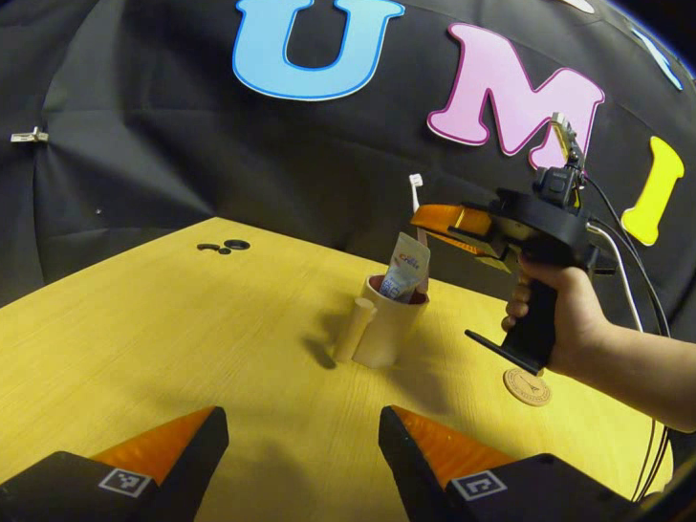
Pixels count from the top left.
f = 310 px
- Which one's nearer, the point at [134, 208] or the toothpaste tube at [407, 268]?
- The toothpaste tube at [407, 268]
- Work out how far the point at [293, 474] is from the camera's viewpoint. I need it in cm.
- 17.8cm
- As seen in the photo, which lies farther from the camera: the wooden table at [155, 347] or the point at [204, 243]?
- The point at [204, 243]
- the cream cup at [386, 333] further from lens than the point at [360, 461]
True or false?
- True
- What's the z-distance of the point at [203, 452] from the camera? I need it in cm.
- 9.2cm
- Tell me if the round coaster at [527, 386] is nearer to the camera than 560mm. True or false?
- True
